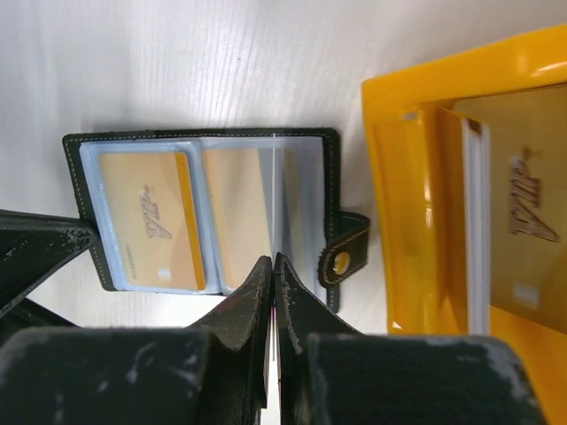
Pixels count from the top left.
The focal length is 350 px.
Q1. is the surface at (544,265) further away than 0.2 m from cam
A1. No.

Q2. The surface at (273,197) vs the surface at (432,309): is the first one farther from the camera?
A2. Yes.

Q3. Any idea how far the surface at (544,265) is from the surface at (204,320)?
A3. They're about 0.114 m apart.

